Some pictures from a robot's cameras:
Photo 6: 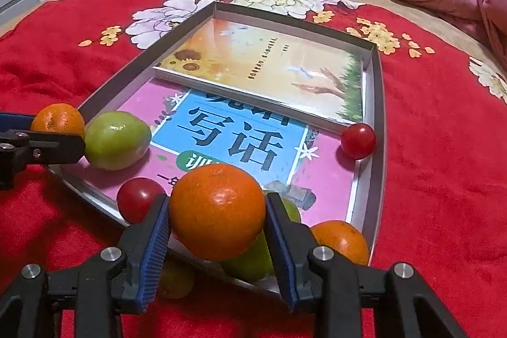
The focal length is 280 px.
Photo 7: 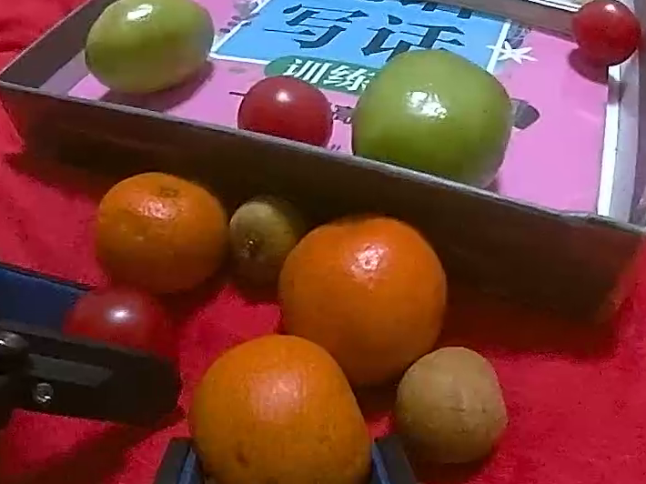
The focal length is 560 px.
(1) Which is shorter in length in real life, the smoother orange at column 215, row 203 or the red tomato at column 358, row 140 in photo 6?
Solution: The red tomato
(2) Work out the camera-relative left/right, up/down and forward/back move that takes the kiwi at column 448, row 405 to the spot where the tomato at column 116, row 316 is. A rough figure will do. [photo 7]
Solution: Left 3 in, up 1 in, forward 1 in
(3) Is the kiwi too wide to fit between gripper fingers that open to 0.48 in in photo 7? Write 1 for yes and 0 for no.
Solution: 1
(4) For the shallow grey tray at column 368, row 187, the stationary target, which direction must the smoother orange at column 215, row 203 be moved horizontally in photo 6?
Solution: Right
